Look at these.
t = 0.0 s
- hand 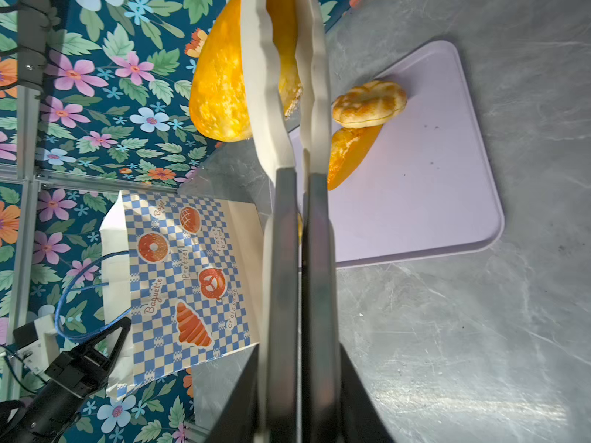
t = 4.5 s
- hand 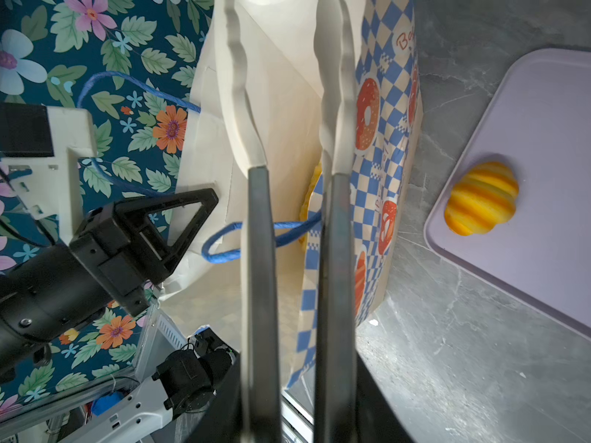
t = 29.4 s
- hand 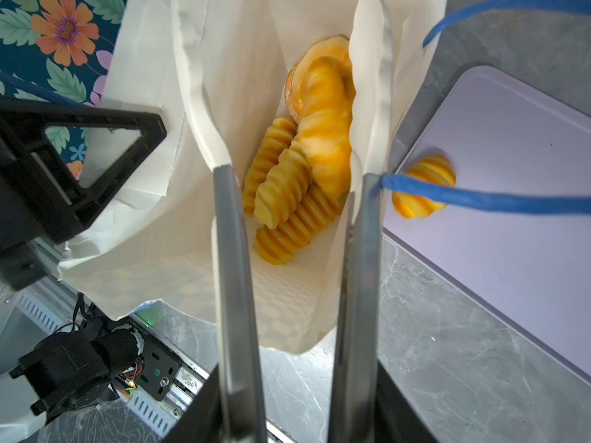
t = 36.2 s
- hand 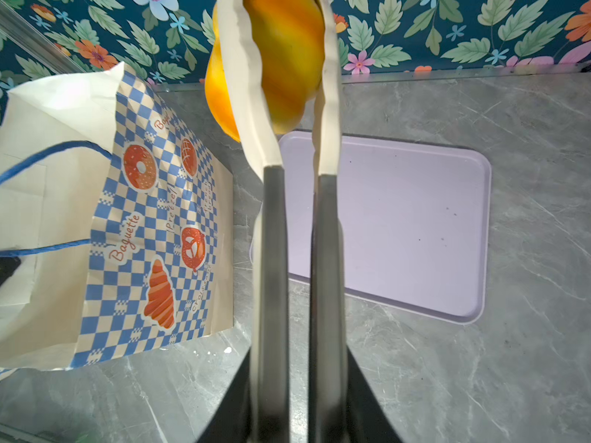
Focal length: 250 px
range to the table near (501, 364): 35.6cm.
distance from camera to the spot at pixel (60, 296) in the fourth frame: 29.8cm.
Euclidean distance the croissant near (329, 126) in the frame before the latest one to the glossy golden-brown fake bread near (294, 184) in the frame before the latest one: 7.1cm.
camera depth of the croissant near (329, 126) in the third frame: 25.0cm.
